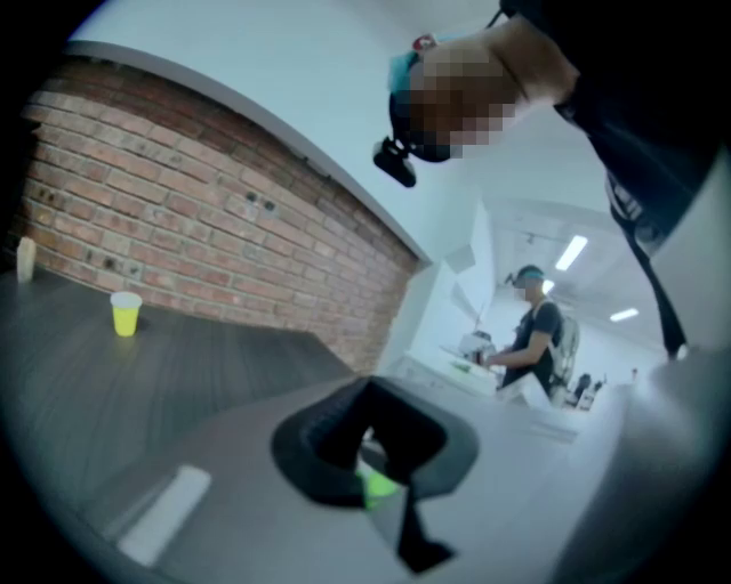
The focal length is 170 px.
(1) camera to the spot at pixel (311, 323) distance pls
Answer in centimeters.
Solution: 77.2 centimeters
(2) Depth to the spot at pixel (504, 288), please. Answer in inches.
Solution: 189.3 inches
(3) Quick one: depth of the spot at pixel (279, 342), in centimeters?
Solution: 55.3 centimeters
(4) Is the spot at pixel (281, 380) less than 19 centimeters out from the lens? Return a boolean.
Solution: False
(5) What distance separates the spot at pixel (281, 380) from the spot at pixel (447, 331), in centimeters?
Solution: 243.4 centimeters
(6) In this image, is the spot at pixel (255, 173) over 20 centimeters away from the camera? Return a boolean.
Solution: True
